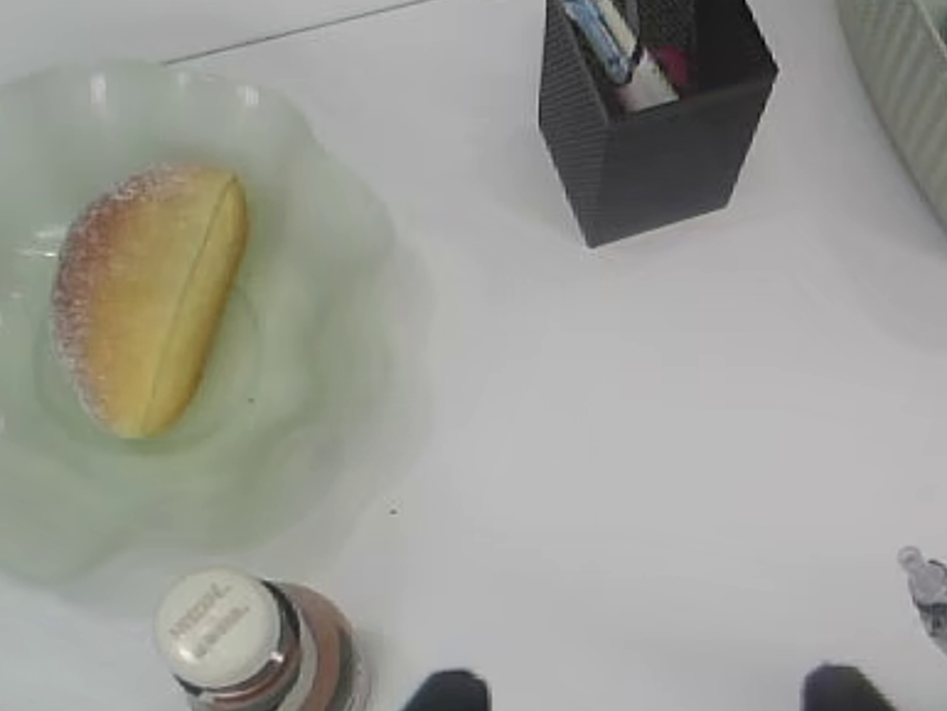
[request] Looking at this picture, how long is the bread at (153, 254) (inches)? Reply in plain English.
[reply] Measured along its longest side, the bread at (153, 254) is about 4.2 in.
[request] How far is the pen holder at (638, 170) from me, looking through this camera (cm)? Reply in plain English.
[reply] In camera coordinates, the pen holder at (638, 170) has a depth of 50.3 cm.
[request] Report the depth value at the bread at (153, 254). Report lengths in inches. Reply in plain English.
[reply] The z-distance from the camera to the bread at (153, 254) is 18.6 in.
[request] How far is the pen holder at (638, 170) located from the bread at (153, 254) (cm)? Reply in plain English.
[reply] Straight-line distance, the pen holder at (638, 170) to the bread at (153, 254): 19.5 cm.
